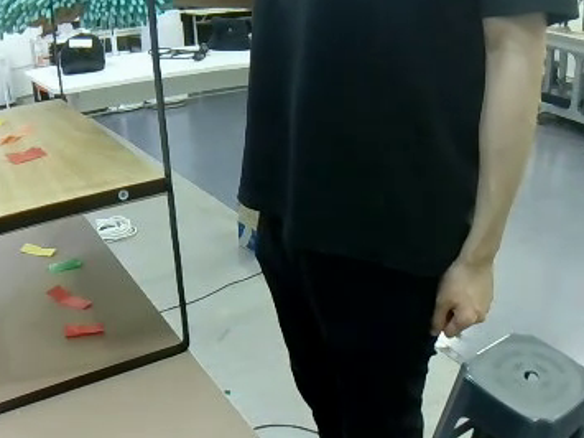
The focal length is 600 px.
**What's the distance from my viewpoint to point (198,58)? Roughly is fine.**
217 centimeters

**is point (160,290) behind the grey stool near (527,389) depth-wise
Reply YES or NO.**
YES

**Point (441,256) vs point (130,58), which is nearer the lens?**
point (441,256)

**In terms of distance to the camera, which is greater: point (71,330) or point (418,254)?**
point (418,254)

